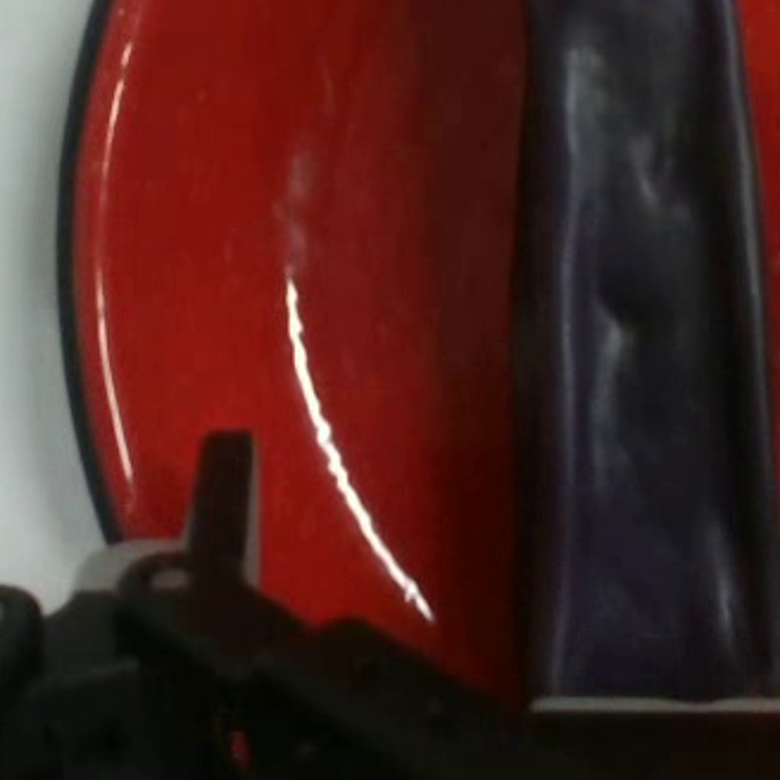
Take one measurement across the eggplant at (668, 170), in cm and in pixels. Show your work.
True size ≈ 3.4 cm
Opposite edges: (520, 177), (755, 166)
Apparent size = √((755 - 520)² + (177 - 166)²) = 235 px
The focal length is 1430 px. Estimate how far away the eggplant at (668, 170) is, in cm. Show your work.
Distance = focal length · true size / apparent size = 1430 · 3.4 / 235 = 20.7 cm
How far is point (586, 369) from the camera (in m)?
0.21
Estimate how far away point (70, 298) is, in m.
0.22
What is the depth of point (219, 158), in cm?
23.1
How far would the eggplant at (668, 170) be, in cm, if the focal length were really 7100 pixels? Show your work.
Distance = focal length · true size / apparent size = 7100 · 3.4 / 235 = 102.7 cm
